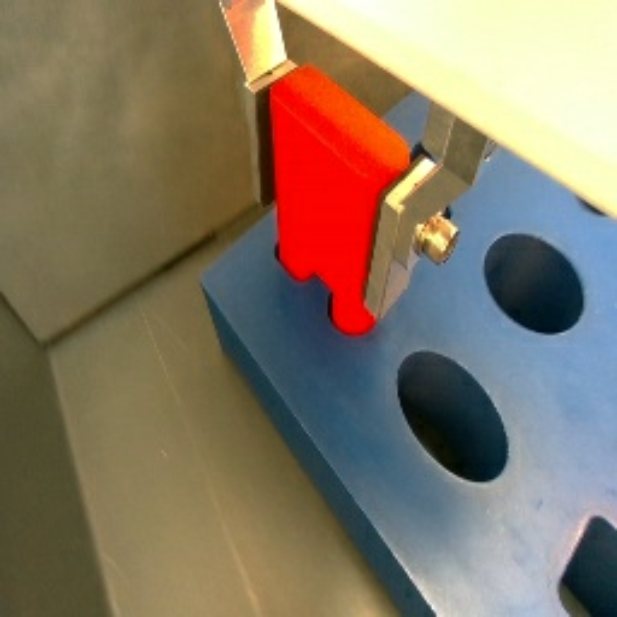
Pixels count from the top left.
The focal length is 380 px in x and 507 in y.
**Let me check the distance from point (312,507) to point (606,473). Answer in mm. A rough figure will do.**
Point (606,473) lies at a distance from point (312,507) of about 115 mm.

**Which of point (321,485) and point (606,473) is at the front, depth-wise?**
Checking point (321,485) against point (606,473), the one with less depth is point (606,473).

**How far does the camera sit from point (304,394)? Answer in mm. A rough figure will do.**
Relative to the camera, point (304,394) sits at a depth of 149 mm.

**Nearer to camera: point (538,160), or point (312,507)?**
Comparing how far point (538,160) and point (312,507) are from the camera, the nearer is point (538,160).

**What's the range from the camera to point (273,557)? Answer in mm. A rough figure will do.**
From the lens, point (273,557) is about 169 mm away.

